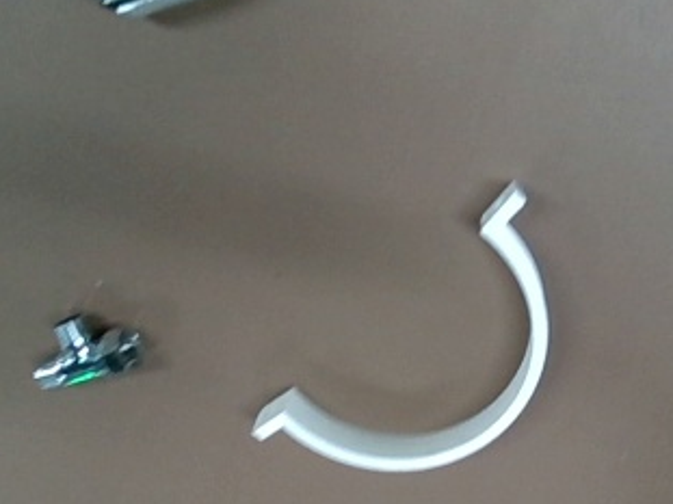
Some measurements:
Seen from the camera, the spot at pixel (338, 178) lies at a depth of 43.2 cm.
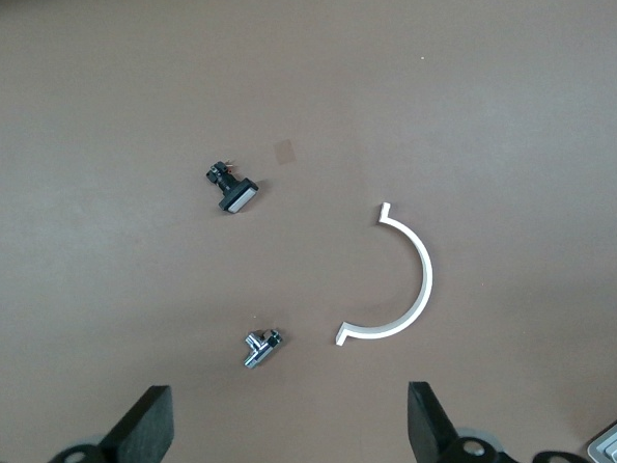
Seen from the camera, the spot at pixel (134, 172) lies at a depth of 55.2 cm.
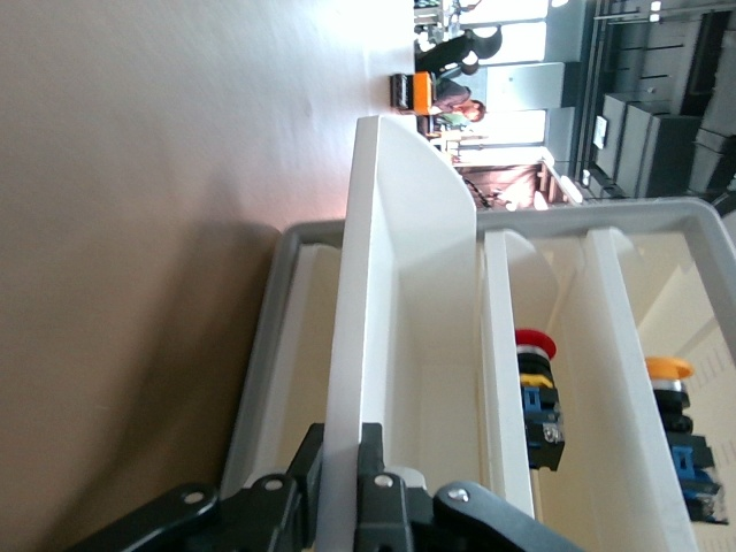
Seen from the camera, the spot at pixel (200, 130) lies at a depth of 22.5 cm.
